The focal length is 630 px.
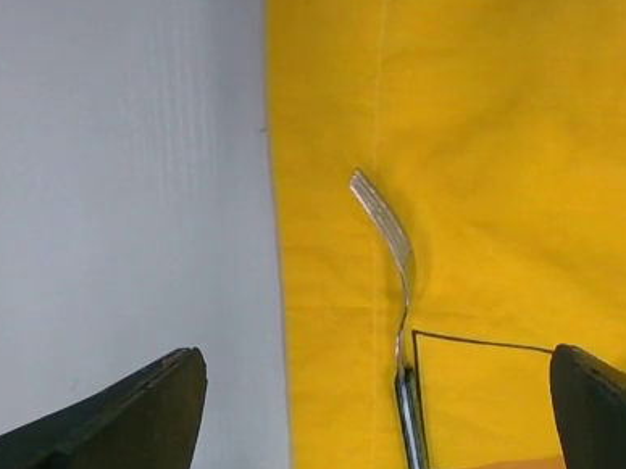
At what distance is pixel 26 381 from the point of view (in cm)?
33.1

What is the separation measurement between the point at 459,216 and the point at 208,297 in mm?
120

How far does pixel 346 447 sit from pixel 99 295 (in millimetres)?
143

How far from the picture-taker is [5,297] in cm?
31.2

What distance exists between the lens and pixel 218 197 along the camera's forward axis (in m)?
0.276

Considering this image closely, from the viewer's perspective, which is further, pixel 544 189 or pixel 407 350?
pixel 407 350

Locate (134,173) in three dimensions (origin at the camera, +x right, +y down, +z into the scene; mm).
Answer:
(-75, -26, 277)

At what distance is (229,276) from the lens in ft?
0.952

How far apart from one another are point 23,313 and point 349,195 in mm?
171

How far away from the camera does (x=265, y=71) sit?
25.2cm

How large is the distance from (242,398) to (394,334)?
3.39 inches

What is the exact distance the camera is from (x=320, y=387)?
0.307 m

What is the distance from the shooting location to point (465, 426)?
0.306 m

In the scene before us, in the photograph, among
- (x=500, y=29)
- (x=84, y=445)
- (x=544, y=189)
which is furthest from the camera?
(x=544, y=189)

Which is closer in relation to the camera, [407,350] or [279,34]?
[279,34]

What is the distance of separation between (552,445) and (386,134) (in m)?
0.180

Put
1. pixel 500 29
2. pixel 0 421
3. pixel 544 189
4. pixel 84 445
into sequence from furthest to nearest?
pixel 0 421 > pixel 544 189 > pixel 500 29 > pixel 84 445

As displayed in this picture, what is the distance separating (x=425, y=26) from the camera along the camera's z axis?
9.33 inches

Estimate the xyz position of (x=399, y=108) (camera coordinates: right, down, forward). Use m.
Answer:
(0.034, -0.049, 0.250)

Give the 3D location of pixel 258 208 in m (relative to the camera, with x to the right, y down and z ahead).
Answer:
(-0.023, -0.011, 0.275)

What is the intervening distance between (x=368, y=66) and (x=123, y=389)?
169 mm

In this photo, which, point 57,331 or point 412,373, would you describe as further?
point 57,331

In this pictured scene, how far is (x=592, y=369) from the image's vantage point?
0.117 meters
